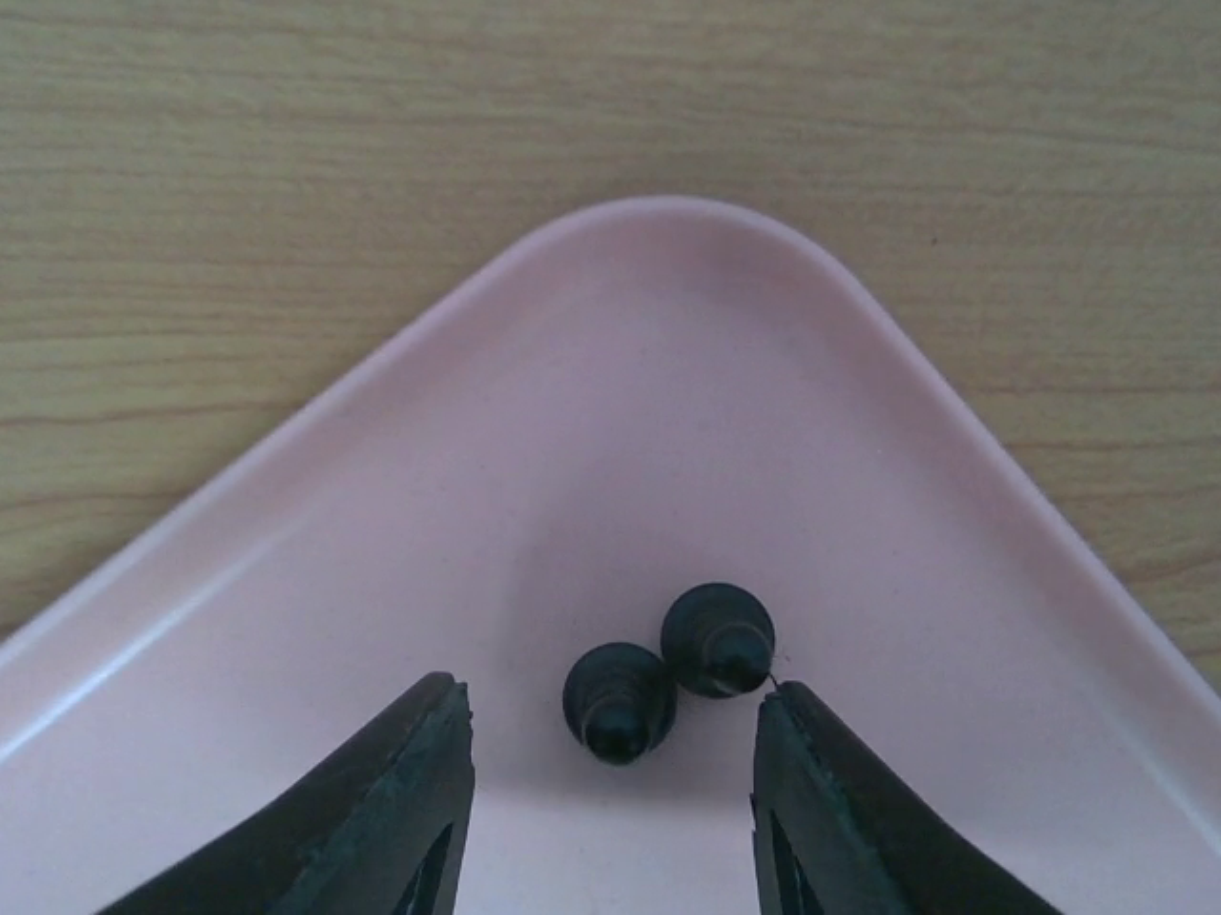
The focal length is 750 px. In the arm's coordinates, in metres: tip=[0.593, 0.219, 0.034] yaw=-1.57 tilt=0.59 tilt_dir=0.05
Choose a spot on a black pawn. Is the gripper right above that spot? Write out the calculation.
Black pawn: at (718, 633)
Where the gripper would land: (619, 721)
Offset right in the image ≈ 0.012 m
Offset up in the image ≈ 0.012 m
Image right, in the arm's axes = (cos(yaw), sin(yaw)) = (cos(-1.57), sin(-1.57)) = (0.001, -1.000)
Image up, in the arm's axes = (-sin(yaw), cos(yaw)) = (1.000, 0.001)
Move = offset right · image right + offset up · image up = 0.012 · (0.001, -1.000) + 0.012 · (1.000, 0.001) = (0.012, -0.012) m
Target = tip + move = (0.593, 0.219) + (0.012, -0.012) = (0.605, 0.207) m
Distance to move = √(0.012² + (-0.012)²) = 0.017 m
Lined up (within 0.02 m)? 0.017 < 0.02, so yes
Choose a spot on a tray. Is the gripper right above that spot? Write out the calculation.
Tray: at (662, 401)
Where the gripper would land: (619, 721)
Offset right in the image ≈ 0.005 m
Offset up in the image ≈ 0.044 m
Image right, in the arm's axes = (cos(yaw), sin(yaw)) = (cos(-1.57), sin(-1.57)) = (0.001, -1.000)
Image up, in the arm's axes = (-sin(yaw), cos(yaw)) = (1.000, 0.001)
Move = offset right · image right + offset up · image up = 0.005 · (0.001, -1.000) + 0.044 · (1.000, 0.001) = (0.044, -0.005) m
Target = tip + move = (0.593, 0.219) + (0.044, -0.005) = (0.637, 0.214) m
Distance to move = √(0.044² + (-0.005)²) = 0.044 m
Lined up (within 0.02 m)? 0.044 ≥ 0.02, so no
